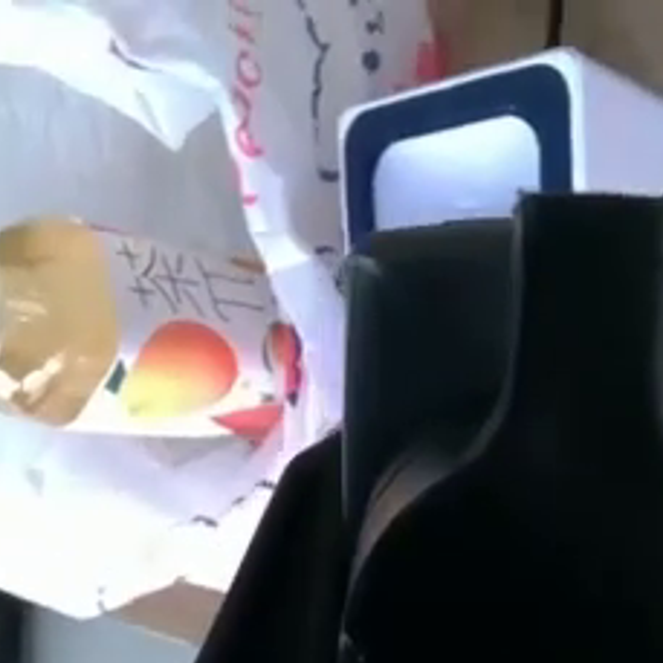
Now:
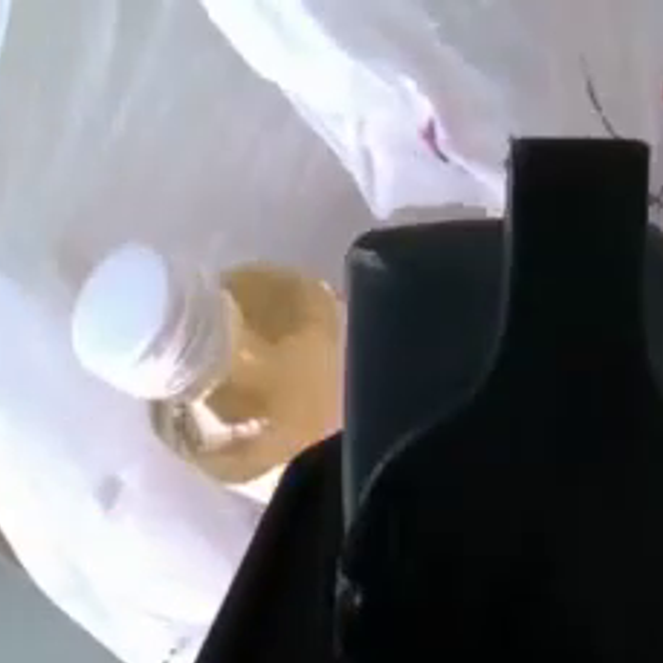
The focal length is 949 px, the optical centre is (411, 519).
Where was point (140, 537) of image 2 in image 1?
[64, 509]
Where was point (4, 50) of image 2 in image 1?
out of view
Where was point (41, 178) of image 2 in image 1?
out of view
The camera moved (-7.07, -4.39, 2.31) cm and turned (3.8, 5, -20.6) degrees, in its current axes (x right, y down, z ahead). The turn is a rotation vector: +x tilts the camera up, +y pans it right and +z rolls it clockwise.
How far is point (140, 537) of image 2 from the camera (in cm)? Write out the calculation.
Same point in image 1: (64, 509)
Lens distortion: small
Corrected for the turn = (64, 509) rotated by (-3.8, -5, 20.6) degrees = (-15, 431)
Parallax in x = -15 − 140 = -155 px
Pixels from centre = -15 − 411 = -426 px
Depth = (focal length × move right − pixels from centre × move ahead) / parallax = (949 × (-7.07) − (-426) × 2.31) / (-155) = (-6709.43 − (-984.06)) / (-155) = -5725.37 / (-155) = 36.9 cm
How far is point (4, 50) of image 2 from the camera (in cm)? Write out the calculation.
Same point in image 1: out of view, so can't triangulate
Depth by eye ≈ 36.0 cm
